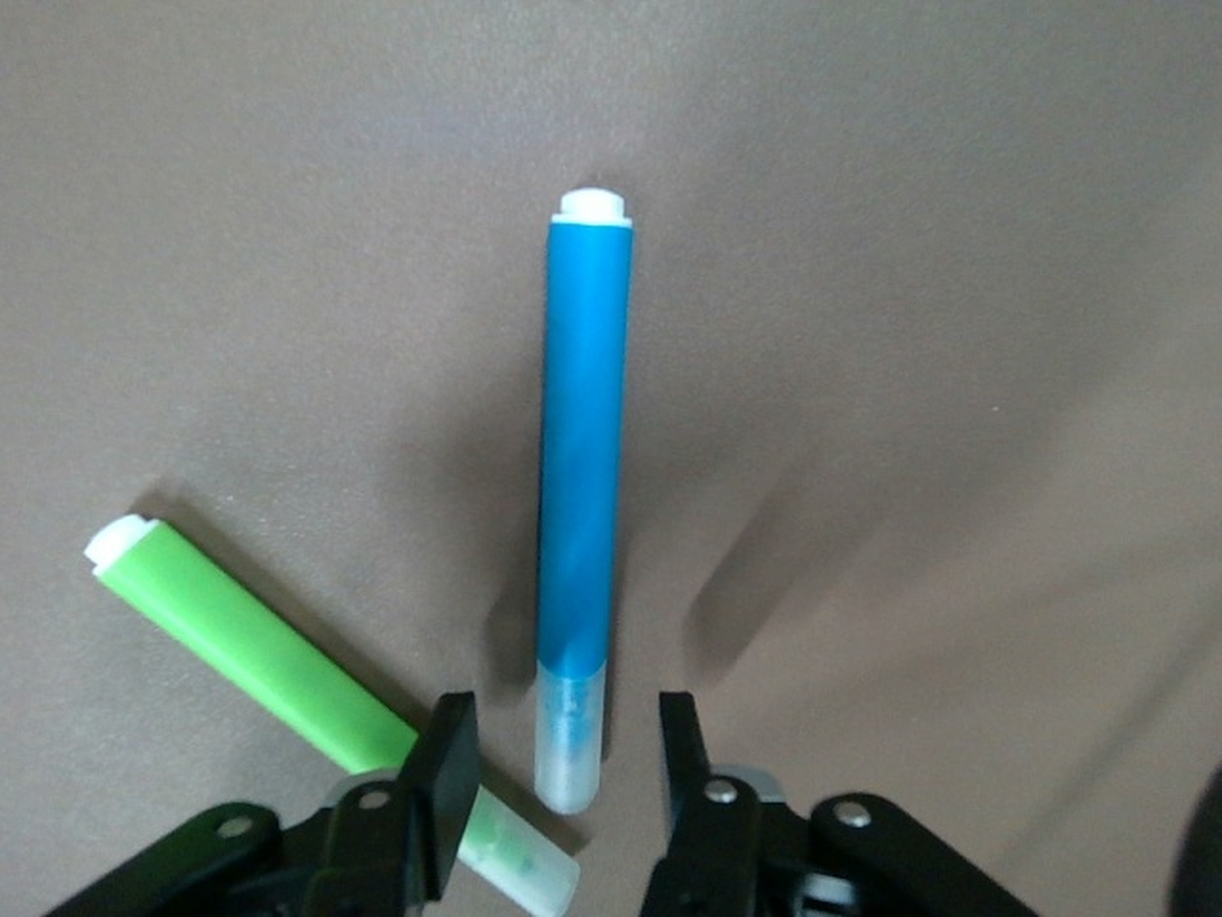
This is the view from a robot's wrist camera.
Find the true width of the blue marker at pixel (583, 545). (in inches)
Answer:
~0.6 in.
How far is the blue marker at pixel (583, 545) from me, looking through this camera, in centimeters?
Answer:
~14.9 cm.
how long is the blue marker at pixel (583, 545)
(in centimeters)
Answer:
~13.4 cm.
